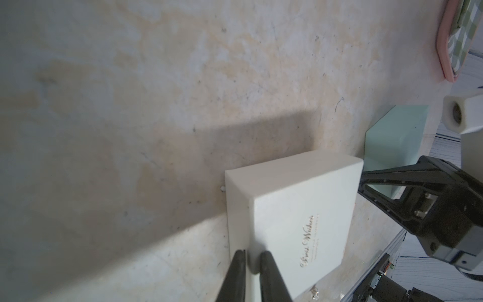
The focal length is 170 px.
How do I reposition the tool tip sideways and up or down so it's aimed at the cream-white box at (290, 197) (mm)?
=> I'd say 23 millimetres to the right and 32 millimetres up.
How far is it, along the gripper's heading, from the fingertips to the cream-white box at (290, 197) (mm)?
=> 8 millimetres ahead.
